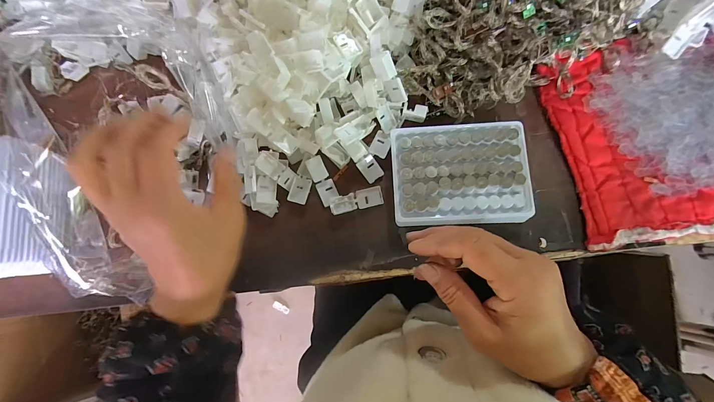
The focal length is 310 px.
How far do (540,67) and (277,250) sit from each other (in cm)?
34.5

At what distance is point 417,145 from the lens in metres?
0.309

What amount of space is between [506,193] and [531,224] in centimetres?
4.8

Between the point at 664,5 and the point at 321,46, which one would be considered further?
the point at 664,5

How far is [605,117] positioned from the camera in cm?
31.8

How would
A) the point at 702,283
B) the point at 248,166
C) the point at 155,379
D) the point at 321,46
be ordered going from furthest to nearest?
1. the point at 702,283
2. the point at 248,166
3. the point at 321,46
4. the point at 155,379

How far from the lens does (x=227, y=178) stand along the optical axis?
0.768ft

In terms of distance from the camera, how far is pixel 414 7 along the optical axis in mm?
307

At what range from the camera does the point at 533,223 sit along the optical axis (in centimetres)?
31.3

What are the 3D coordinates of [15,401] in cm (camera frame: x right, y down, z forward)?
(-88.2, 51.7, 78.9)

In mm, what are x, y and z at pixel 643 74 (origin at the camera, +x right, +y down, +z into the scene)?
(301, -132, 321)

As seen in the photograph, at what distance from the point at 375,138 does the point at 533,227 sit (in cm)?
18.7

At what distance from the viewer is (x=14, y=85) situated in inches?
14.15

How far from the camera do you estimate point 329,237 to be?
1.059ft

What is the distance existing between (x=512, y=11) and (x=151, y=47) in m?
0.394

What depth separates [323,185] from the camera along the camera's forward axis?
327 mm

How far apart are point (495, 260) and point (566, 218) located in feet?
0.578

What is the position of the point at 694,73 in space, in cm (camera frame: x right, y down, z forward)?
(34.0, -12.8, 30.7)

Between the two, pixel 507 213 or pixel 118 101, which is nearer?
pixel 507 213

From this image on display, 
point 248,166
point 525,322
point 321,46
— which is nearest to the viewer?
point 525,322

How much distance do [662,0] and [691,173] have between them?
0.598 ft

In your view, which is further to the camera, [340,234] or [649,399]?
[340,234]

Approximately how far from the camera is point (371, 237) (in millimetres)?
318
